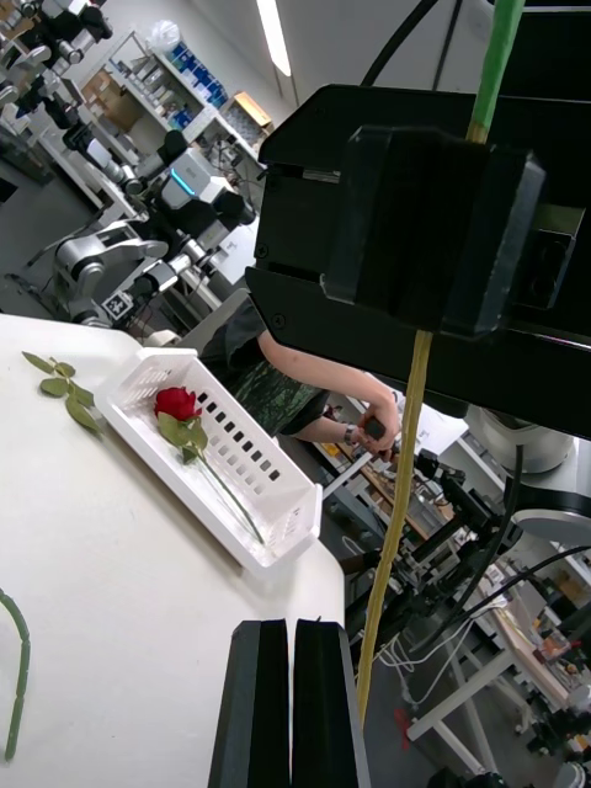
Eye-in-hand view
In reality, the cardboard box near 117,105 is 36.6 centimetres wide.
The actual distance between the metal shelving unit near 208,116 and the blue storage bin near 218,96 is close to 29.7 centimetres.
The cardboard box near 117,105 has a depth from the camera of 573.6 centimetres.
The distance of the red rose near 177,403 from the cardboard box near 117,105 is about 633.0 centimetres.
